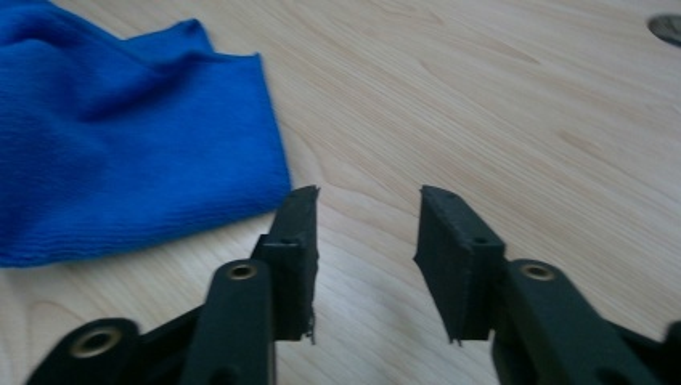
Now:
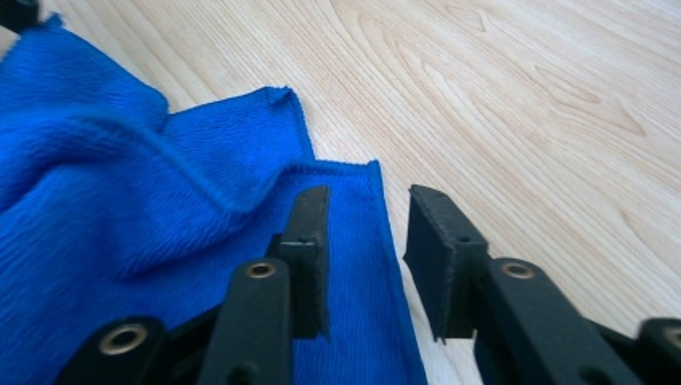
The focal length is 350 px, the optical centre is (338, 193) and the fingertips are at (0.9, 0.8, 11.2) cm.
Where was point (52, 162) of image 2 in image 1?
[29, 35]
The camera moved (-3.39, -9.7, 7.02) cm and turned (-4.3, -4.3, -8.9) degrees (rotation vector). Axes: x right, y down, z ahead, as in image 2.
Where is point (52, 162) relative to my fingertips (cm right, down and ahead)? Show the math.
In image 1: (29, 35)
Lens distortion: small
Corrected for the turn = (29, 35) rotated by (4.3, 4.3, 8.9) degrees = (90, -31)
Parallax in y = -31 - 162 = -193 px
Pixels from centre = -31 - 193 = -224 px
Depth = (focal length · move down - pixels from centre · move ahead) / parallax = (350 · (-9.7) - (-224) · 7.02) / (-193) = (-3395 - (-1572.48)) / (-193) = -1822.52 / (-193) = 9.4 cm
Right of the camera = (x - centre x) · depth / focal length = (52 - 338) · 9.4 / 350 = -7.7 cm
Down from the camera = (y - centre y) · depth / focal length = (162 - 193) · 9.4 / 350 = -0.8 cm
From the fingertips = (right, down, depth) - fingertips = (-7.7, -0.8, 9.4) - (0.9, 0.8, 11.2) = (-8.6, -1.6, -1.8) cm
If I closed now, would that point be between the fingertips? no
